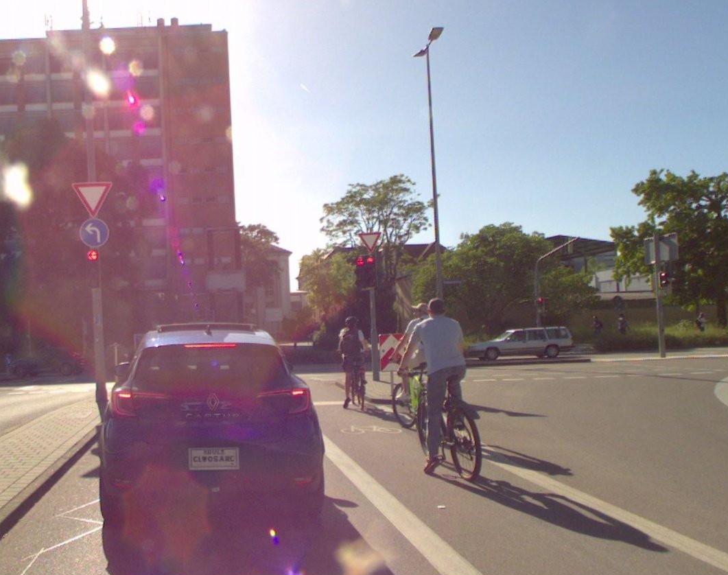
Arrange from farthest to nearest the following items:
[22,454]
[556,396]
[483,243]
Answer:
[483,243], [556,396], [22,454]

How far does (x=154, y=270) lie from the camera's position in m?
76.3

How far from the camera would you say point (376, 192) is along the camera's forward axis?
72940 mm

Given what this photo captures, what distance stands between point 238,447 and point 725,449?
654 centimetres

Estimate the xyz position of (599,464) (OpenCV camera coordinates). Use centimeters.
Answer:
(239, 190, 793)

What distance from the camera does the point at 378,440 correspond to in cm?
918

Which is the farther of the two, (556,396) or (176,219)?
(176,219)

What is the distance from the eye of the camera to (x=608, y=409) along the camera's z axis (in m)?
12.6

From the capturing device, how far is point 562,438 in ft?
31.5

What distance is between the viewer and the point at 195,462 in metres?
4.72

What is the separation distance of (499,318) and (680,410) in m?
37.6

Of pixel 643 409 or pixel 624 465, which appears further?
pixel 643 409

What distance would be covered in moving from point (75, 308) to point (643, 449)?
46.4 meters

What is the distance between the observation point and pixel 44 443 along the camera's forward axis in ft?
25.0

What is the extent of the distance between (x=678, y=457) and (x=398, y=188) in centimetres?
6169

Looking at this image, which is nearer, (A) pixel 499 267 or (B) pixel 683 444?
(B) pixel 683 444

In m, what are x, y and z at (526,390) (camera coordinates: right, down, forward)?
(3.31, 2.25, 15.85)

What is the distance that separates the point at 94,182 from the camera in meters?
13.4

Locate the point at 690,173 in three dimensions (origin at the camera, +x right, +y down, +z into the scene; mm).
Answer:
(20714, -7319, 52118)

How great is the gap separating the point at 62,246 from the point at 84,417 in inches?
1623

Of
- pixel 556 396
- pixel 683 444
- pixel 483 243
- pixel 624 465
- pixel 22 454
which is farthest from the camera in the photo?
pixel 483 243

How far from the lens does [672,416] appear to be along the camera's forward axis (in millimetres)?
11781

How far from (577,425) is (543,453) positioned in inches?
102
